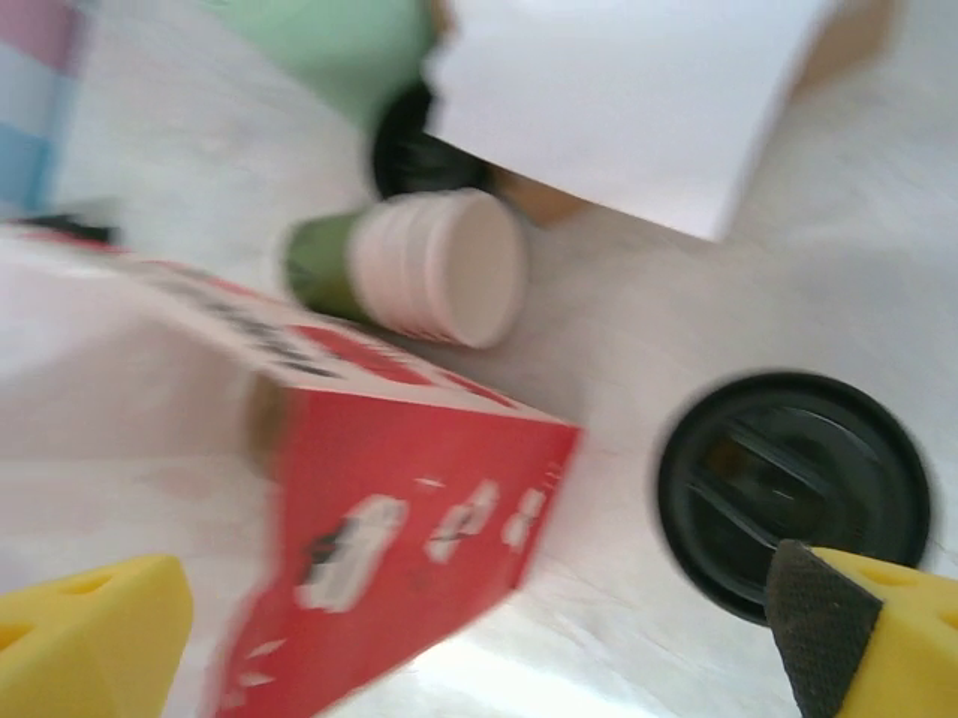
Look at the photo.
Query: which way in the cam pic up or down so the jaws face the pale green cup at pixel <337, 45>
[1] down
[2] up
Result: 2
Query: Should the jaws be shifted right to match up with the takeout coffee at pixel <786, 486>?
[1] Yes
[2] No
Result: 1
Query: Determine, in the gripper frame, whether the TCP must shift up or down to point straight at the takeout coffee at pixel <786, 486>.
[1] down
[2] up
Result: 1
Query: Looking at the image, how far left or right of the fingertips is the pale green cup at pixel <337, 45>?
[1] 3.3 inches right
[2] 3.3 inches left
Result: 2
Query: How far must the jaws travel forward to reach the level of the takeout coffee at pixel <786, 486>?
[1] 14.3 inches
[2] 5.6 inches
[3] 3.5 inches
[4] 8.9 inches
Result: 3
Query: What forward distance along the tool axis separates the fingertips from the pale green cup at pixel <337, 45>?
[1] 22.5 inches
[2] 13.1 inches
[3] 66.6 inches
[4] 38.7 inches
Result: 2
